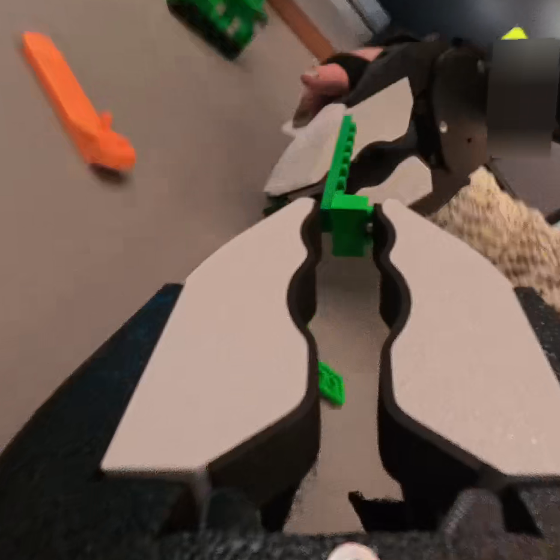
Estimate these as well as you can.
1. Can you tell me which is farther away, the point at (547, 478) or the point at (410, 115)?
the point at (410, 115)
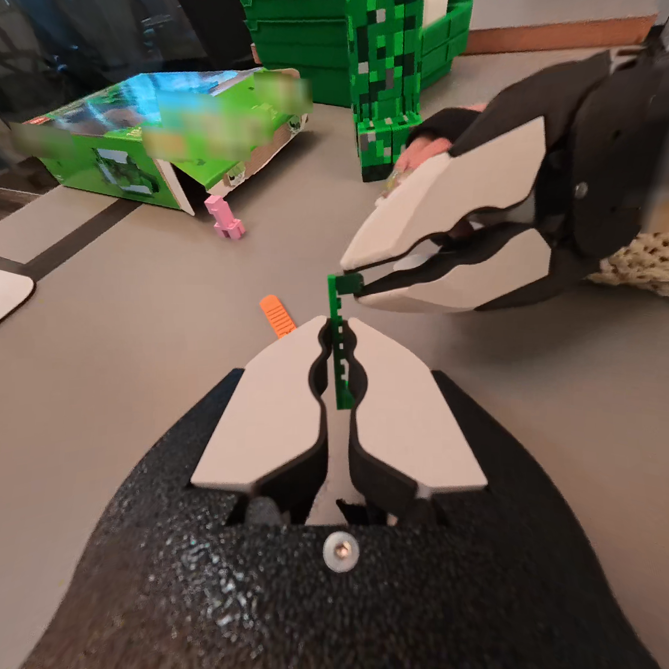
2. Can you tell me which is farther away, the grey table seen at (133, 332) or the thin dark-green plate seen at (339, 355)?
the grey table
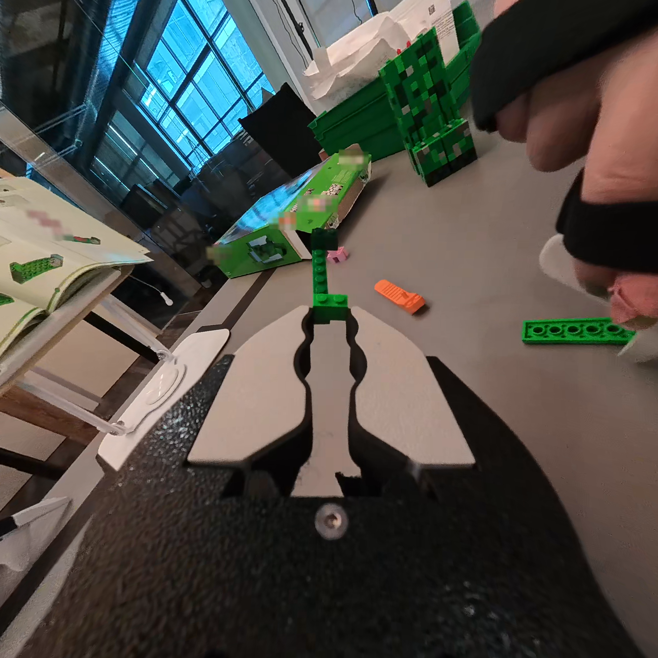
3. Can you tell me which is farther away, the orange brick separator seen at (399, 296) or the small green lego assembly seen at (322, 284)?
the orange brick separator
